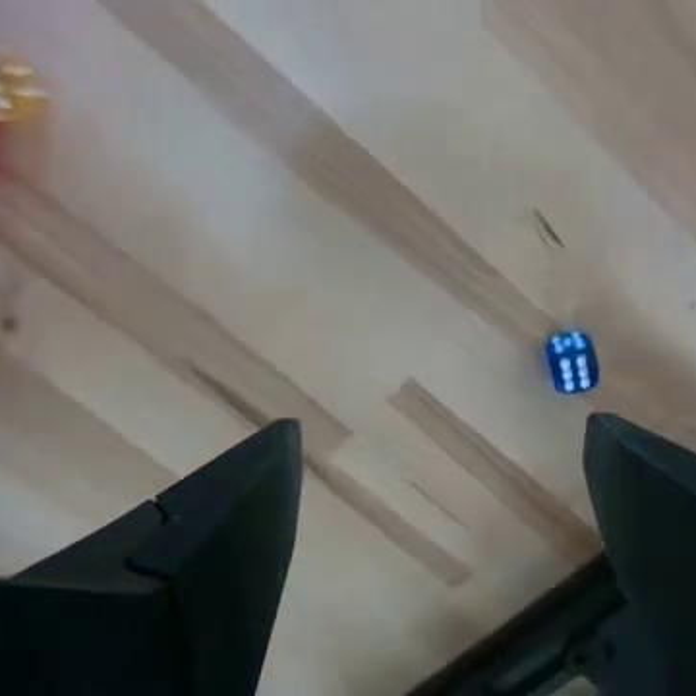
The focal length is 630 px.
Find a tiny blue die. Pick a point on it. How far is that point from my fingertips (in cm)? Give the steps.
Where the fingertips would meet: pixel (457, 452), depth ≈ 10.9 cm
Tiny blue die: pixel (571, 362), depth ≈ 18.9 cm
Forward = object depth - fingertip depth = 18.9 - 10.9 = 8.0 cm
Right of the fingertips ≈ 4.2 cm
Down from the fingertips ≈ -1.3 cm
Straight-line distance = √(forward² + right² + down²) = √(8.0² + 4.2² + (-1.3)²) = 9.1 cm
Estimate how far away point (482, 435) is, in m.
0.210
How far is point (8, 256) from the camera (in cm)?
20.0
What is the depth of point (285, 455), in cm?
9.2
